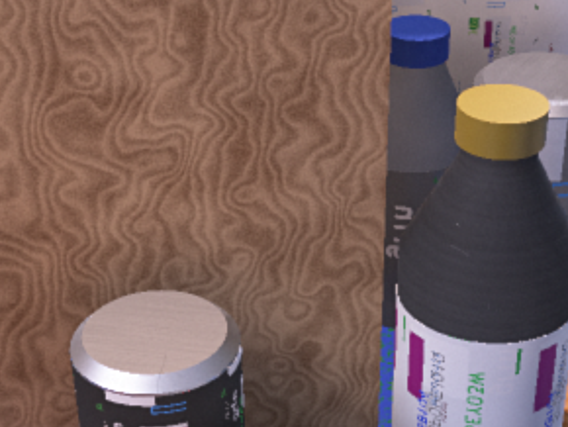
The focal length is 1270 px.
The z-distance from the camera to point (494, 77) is 22.8 inches.
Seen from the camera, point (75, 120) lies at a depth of 15.5 inches.
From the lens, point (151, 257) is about 16.6 inches away.
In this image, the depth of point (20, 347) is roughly 16.9 inches.
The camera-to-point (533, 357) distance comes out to 17.0 inches.
